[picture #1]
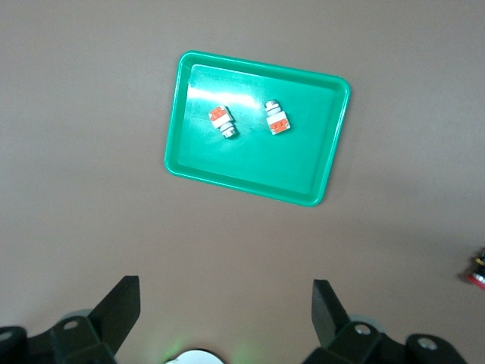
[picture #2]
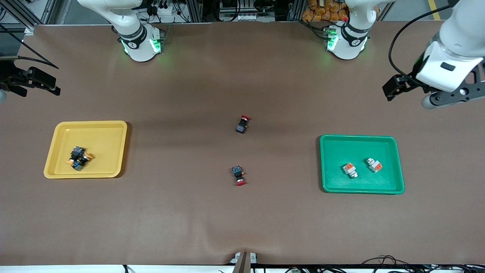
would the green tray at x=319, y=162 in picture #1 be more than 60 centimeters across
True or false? False.
